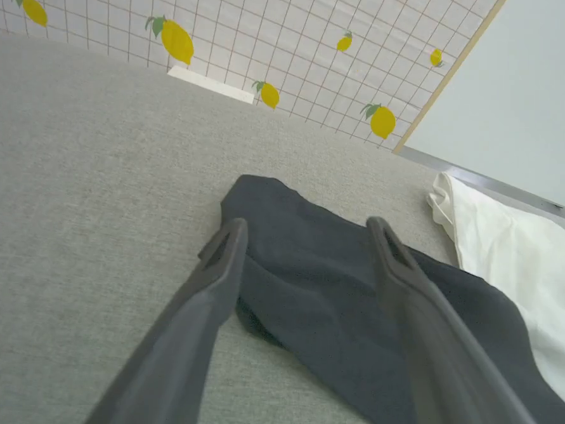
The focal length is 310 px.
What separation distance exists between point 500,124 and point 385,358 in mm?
1234

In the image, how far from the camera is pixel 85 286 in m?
0.156

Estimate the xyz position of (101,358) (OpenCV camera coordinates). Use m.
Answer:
(-0.079, 0.064, 0.137)

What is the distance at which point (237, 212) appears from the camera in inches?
8.36

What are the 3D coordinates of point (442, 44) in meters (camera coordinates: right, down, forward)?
(0.394, -0.416, 0.739)

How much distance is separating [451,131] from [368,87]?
48.5cm

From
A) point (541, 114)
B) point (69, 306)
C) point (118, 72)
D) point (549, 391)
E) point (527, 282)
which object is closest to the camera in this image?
point (69, 306)

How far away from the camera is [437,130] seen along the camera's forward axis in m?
1.115

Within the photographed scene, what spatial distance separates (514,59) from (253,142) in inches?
42.30

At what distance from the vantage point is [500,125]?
108.8 centimetres

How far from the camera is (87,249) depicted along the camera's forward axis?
16.9cm

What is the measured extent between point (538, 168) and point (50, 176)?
5.175ft

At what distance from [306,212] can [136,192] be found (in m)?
0.118

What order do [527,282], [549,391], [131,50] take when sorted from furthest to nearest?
1. [131,50]
2. [527,282]
3. [549,391]

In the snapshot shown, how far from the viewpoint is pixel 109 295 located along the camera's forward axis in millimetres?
157

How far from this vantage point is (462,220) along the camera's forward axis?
28.7 centimetres

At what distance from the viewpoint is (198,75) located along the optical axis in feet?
2.702

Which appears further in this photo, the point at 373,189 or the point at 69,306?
the point at 373,189

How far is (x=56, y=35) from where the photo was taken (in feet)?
2.508

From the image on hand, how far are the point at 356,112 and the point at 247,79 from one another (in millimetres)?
313

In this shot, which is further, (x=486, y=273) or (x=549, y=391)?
(x=486, y=273)

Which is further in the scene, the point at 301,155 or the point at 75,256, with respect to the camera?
the point at 301,155

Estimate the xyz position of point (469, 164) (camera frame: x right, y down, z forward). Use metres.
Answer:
(0.748, -0.193, 1.212)
